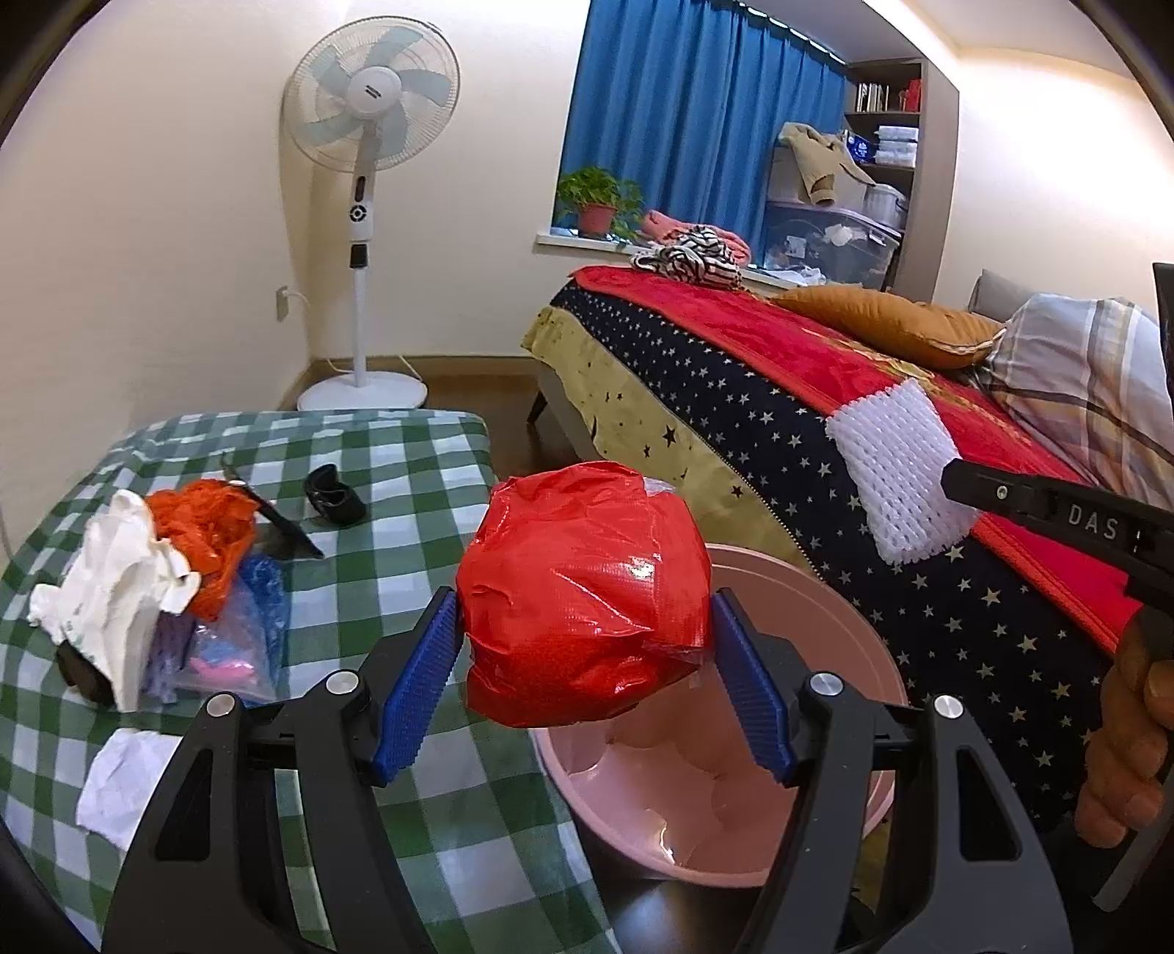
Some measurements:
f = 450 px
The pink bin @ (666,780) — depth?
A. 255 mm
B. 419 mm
B. 419 mm

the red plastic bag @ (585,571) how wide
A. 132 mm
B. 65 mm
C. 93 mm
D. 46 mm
B. 65 mm

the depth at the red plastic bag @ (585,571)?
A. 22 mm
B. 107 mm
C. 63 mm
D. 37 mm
B. 107 mm

